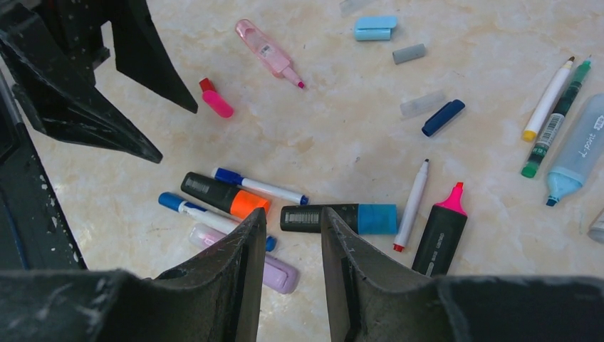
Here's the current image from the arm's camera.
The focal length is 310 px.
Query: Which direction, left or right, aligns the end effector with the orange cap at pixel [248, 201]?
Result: left
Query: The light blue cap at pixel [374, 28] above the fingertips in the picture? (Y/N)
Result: Y
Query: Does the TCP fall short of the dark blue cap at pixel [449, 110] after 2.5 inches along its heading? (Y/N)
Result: Y
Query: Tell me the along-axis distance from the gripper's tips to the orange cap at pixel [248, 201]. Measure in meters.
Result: 0.094 meters
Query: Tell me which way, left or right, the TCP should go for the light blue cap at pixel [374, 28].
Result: right
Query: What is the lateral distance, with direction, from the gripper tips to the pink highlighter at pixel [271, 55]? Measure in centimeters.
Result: left 3.0 centimeters
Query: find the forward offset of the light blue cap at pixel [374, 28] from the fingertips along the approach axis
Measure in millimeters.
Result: 244 millimeters
